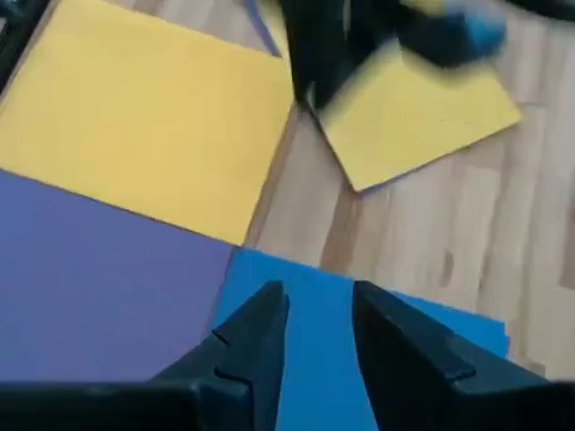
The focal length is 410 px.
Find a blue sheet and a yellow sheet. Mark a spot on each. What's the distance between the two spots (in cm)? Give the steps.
Blue sheet: at (325, 424), depth ≈ 41.3 cm
Yellow sheet: at (138, 119), depth ≈ 46.6 cm
Difference in the image plane ≈ 38.3 cm
Depth difference = 46.6 − 41.3 = 5.3 cm
Total distance = √(difference in the image plane² + depth difference²) = √(38.3² + 5.3²) = 38.7 cm
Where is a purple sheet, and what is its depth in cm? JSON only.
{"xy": [55, 289], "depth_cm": 41.7}
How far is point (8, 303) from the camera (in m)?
0.410
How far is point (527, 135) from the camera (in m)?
0.503
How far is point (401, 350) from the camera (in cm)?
7.3
